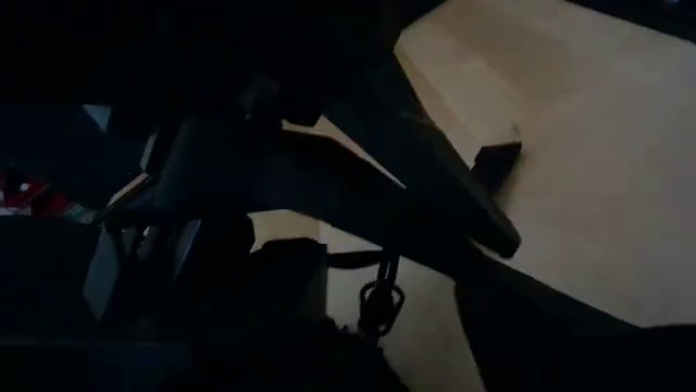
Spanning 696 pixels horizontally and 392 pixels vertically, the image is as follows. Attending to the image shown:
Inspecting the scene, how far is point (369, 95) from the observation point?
0.08 metres

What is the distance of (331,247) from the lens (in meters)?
0.26

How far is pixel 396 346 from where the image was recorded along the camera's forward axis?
0.593 ft

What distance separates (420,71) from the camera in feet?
1.15

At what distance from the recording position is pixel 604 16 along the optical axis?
25.4 centimetres

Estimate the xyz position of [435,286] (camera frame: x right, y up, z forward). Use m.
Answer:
(0.046, -0.047, 0.189)

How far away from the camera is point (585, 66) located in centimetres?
23.2

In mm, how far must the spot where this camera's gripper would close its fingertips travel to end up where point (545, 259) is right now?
100

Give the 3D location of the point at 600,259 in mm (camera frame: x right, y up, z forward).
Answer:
(110, -26, 153)

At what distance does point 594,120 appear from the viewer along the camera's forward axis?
201 millimetres

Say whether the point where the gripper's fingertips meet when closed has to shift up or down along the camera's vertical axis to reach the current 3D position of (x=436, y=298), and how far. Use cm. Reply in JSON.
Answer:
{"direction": "down", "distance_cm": 3.3}

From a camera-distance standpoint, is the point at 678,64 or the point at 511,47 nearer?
the point at 678,64

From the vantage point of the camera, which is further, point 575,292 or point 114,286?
point 575,292

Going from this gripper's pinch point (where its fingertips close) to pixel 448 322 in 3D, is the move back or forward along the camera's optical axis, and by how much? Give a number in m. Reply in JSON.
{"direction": "forward", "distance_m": 0.063}

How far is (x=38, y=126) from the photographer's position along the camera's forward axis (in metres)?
1.07

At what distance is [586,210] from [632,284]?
42mm

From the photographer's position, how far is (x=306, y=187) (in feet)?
0.30

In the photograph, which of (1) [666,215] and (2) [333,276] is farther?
(2) [333,276]

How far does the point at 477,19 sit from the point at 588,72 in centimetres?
16.7

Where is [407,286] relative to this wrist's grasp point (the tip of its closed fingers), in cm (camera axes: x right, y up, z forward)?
(2.2, -3.1, 9.1)

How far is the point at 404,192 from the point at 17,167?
5.156 feet

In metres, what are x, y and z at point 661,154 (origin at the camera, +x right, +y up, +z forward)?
(0.150, 0.022, 0.167)

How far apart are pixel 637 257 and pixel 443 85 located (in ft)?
0.70

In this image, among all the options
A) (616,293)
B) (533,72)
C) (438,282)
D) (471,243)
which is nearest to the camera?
(471,243)

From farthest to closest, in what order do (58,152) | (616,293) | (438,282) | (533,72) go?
(58,152) > (533,72) > (438,282) > (616,293)

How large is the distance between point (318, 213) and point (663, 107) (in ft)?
0.66

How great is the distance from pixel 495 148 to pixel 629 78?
0.275 feet
